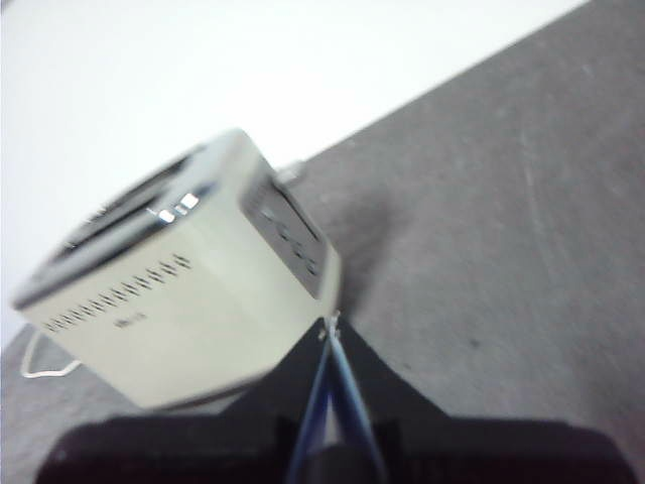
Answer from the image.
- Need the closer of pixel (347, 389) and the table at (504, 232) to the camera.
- Pixel (347, 389)
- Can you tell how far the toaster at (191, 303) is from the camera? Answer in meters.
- 0.347 m
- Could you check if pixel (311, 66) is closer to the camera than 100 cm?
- Yes
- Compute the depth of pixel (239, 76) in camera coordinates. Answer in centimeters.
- 75.1 cm
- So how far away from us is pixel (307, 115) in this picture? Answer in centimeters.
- 78.3 cm
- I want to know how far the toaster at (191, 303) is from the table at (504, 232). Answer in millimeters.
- 261 mm
